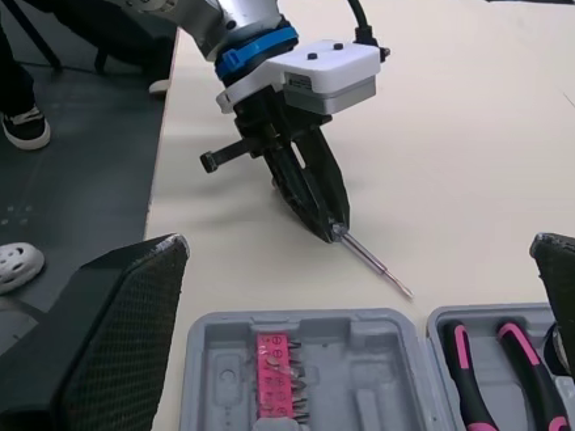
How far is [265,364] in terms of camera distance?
25.3 cm

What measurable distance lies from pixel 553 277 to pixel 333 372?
7.31 inches

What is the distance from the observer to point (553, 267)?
0.095m

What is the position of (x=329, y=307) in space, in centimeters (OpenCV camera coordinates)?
(2.5, 5.5, 30.7)

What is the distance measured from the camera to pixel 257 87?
11.30 inches

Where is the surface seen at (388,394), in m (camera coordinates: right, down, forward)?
(0.050, 0.089, 0.252)

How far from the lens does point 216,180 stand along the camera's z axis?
1.260 feet

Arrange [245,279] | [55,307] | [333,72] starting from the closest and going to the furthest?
[55,307]
[333,72]
[245,279]

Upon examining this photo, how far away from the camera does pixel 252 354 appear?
0.885ft

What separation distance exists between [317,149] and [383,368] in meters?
0.136

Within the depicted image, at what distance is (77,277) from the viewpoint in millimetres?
77

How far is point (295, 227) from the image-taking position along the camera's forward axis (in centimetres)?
35.6

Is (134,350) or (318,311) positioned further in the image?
(318,311)

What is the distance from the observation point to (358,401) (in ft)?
0.821

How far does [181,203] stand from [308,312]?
13.5cm

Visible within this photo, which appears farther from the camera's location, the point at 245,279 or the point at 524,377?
the point at 245,279

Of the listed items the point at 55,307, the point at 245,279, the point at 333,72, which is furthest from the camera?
the point at 245,279

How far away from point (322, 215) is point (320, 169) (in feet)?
0.096

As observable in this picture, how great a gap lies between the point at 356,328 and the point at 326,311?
0.062 ft

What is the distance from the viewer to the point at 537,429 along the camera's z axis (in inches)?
9.50

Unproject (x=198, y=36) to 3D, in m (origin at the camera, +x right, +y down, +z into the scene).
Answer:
(-0.052, -0.106, 0.304)

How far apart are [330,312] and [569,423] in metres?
0.127

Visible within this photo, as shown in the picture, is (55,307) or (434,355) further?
(434,355)
